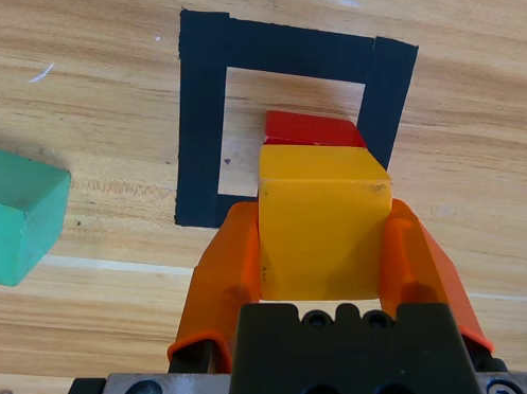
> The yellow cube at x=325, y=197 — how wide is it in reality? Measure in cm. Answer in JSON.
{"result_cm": 3.7}
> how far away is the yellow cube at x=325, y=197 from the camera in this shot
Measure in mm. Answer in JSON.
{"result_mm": 122}
